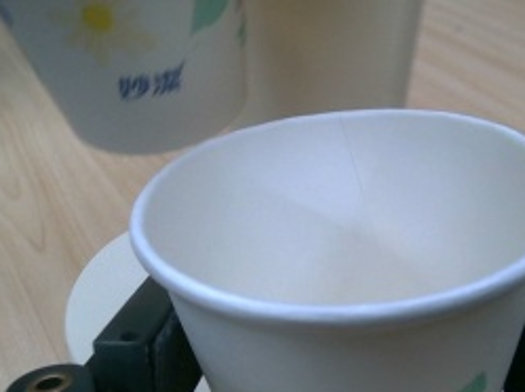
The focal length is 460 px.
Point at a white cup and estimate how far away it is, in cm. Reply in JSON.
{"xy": [135, 60], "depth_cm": 9.9}
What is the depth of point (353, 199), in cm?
9.7
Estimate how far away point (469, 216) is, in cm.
8.5
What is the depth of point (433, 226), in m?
0.092
